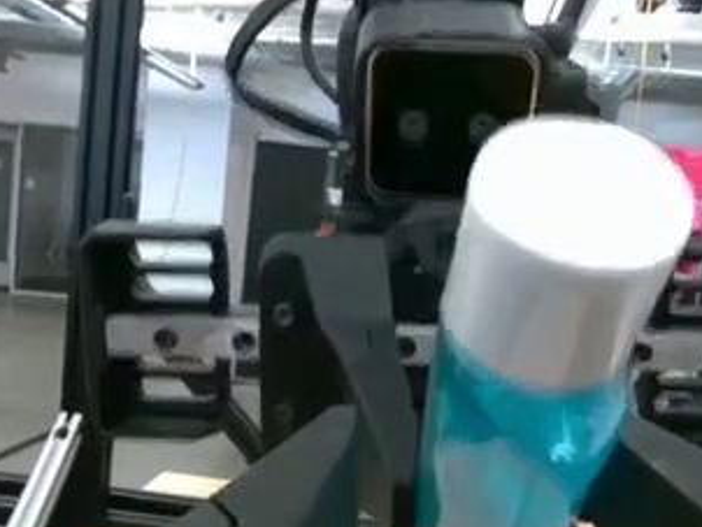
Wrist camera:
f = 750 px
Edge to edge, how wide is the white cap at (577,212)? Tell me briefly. The breadth of the white cap at (577,212) is about 21 mm.
